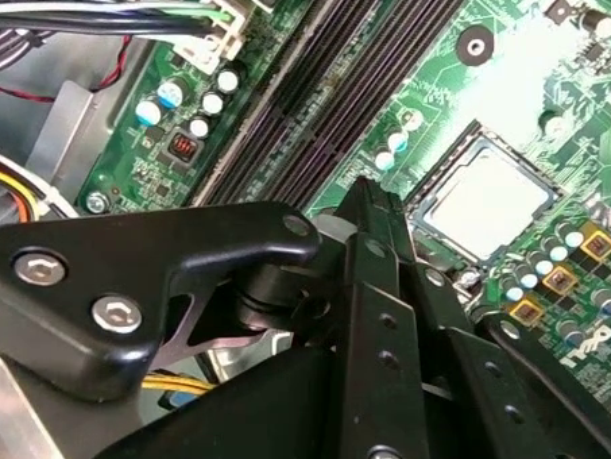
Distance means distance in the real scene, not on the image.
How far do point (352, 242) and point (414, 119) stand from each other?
0.249ft

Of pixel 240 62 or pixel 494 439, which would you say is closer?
pixel 494 439

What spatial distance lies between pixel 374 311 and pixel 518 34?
11.6 cm

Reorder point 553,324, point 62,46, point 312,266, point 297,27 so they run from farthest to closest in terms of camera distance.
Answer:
point 553,324
point 62,46
point 297,27
point 312,266

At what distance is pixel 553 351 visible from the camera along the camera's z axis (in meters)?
0.22

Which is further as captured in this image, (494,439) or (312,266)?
(312,266)

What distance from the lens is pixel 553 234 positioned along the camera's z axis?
19.4cm

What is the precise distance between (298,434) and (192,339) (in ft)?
0.13

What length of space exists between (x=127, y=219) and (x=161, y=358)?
2.5cm

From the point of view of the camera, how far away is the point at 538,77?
169 millimetres

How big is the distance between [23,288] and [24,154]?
15.4cm

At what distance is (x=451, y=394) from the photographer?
0.09 metres

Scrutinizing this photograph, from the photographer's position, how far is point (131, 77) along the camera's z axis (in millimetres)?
183

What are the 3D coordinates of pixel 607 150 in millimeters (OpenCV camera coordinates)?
(104, -27, 179)

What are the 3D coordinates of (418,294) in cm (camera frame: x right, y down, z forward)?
(2.5, 1.4, 11.6)

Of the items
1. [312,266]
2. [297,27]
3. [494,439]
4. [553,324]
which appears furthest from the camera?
[553,324]

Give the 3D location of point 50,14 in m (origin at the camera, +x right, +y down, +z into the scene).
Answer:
(-0.053, -0.045, 0.115)

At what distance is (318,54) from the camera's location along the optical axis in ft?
0.54

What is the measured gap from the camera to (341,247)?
124 millimetres

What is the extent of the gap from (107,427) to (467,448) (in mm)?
52

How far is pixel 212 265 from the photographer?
0.10 meters

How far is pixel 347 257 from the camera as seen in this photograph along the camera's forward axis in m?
0.11
